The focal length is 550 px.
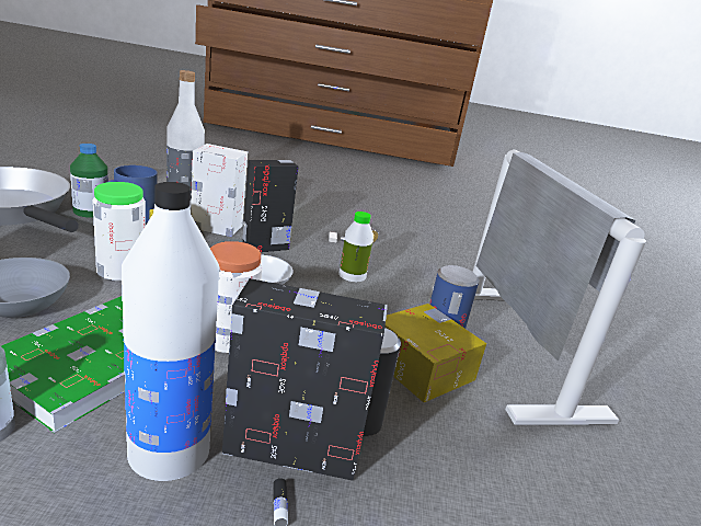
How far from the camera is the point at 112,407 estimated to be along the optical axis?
0.67 m

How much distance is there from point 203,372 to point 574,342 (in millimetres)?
691

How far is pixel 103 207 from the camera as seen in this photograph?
2.839ft

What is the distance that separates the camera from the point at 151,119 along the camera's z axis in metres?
1.92

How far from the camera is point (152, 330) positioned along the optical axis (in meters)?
0.50

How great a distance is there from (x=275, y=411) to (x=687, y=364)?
0.77 meters

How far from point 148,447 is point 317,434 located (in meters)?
0.17

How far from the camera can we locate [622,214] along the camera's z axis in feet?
2.26

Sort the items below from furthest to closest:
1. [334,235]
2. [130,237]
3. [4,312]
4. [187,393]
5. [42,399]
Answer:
1. [334,235]
2. [130,237]
3. [4,312]
4. [42,399]
5. [187,393]

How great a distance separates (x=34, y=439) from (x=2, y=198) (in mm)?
732

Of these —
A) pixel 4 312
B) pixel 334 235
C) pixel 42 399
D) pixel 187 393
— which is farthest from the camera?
pixel 334 235

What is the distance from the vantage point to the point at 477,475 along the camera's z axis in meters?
0.66

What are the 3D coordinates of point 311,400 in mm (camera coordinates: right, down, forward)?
(-41, 144, 581)

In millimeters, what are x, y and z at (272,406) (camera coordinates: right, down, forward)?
(-84, 153, 590)

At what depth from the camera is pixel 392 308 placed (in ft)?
3.24

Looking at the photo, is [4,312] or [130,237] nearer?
[4,312]

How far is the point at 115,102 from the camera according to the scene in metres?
2.07

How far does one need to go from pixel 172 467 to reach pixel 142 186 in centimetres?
69.5

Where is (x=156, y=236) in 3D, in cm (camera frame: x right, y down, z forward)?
(-17.1, -2.4, 48.5)

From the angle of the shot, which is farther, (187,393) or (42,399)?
(42,399)

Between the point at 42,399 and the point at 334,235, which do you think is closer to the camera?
the point at 42,399

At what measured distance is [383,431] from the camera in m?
0.70

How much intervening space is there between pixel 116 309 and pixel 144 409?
12.03 inches
